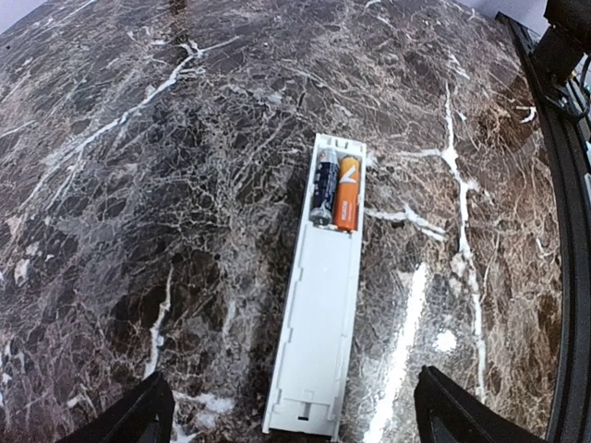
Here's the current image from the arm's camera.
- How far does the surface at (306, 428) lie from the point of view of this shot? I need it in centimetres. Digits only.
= 10.3
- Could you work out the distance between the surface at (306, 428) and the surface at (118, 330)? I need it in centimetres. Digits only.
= 9.8
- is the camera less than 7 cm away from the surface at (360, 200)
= No.
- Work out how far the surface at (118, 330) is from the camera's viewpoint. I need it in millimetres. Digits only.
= 133
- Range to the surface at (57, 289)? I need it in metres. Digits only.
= 0.138
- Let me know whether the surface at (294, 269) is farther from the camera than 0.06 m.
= Yes.
